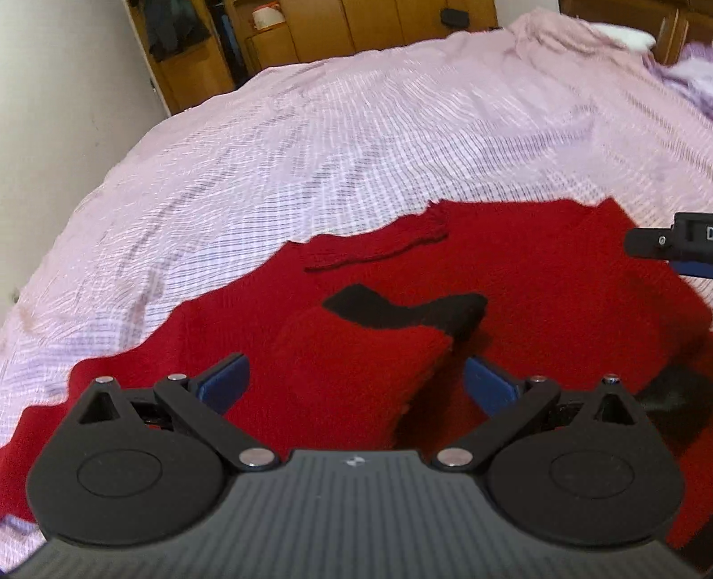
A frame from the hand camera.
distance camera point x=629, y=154 About 30.6 centimetres from the camera.
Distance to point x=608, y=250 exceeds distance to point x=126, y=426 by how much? The gap is 15.1 centimetres.
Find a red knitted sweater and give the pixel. x=514, y=276
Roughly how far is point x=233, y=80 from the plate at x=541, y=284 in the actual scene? This photo doesn't show any plate.
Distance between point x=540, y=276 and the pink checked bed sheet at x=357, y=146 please Roughly 32.4 centimetres.
